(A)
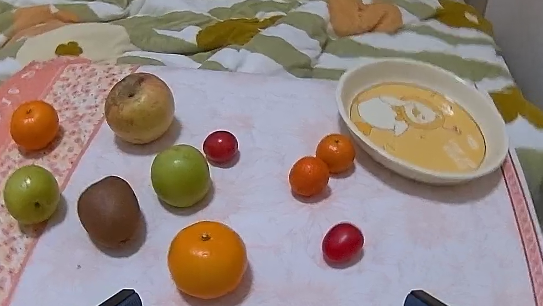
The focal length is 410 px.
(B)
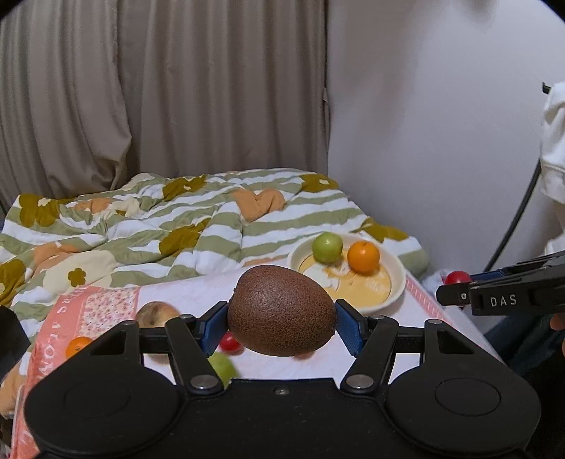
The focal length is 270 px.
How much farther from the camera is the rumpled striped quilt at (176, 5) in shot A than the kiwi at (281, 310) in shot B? 0.816 metres.
